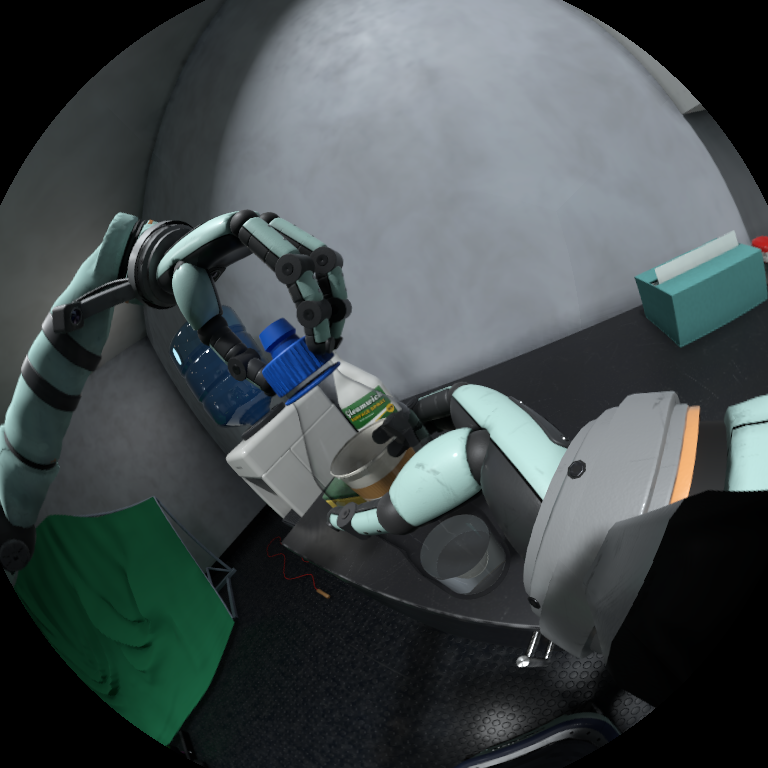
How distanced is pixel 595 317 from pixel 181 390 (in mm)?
3242

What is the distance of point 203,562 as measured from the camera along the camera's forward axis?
1.85 m

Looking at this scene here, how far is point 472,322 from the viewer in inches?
18.88

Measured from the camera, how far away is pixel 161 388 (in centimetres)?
217.6

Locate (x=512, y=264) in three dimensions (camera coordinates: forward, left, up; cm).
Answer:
(37.9, -22.8, 21.2)

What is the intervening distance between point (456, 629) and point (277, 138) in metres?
1.20

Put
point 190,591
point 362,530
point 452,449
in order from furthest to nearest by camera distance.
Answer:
point 190,591
point 362,530
point 452,449

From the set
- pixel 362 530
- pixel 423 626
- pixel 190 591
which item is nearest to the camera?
pixel 362 530

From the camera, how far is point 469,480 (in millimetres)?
70

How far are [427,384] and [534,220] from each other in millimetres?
437

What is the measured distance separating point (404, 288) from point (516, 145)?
37.0cm

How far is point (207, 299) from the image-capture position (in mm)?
105

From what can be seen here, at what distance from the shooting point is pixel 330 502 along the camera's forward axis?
38.3 cm

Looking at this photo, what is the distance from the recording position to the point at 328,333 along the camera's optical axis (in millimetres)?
108

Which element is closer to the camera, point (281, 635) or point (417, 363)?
point (417, 363)

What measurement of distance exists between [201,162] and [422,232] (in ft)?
3.03

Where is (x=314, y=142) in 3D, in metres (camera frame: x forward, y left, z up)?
(0.377, 0.157, 0.547)

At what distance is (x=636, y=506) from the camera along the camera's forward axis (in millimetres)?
20

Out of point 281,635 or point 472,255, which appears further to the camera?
point 281,635

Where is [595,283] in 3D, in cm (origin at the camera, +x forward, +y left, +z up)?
(31.3, -37.0, 17.6)

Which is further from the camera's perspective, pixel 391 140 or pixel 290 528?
pixel 290 528

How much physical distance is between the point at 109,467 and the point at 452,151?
11.501 ft

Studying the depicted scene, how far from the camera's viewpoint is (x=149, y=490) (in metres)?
1.75
